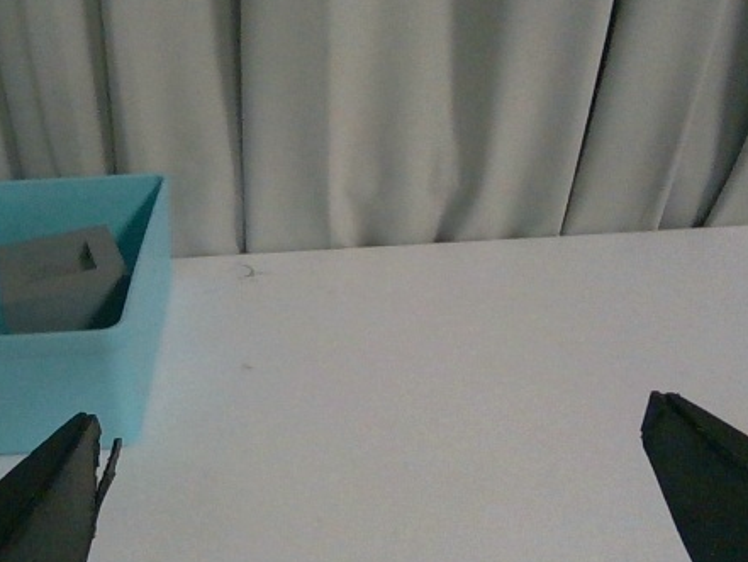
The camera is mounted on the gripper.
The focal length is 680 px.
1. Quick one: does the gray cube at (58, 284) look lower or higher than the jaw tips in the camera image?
The gray cube at (58, 284) is higher in the camera image.
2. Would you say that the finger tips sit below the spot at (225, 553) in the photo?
No.
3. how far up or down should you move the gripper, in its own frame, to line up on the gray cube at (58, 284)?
Move 17.8 centimetres down.
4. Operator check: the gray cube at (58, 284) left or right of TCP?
My answer: left.
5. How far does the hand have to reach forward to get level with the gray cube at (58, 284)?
32.8 centimetres ahead.
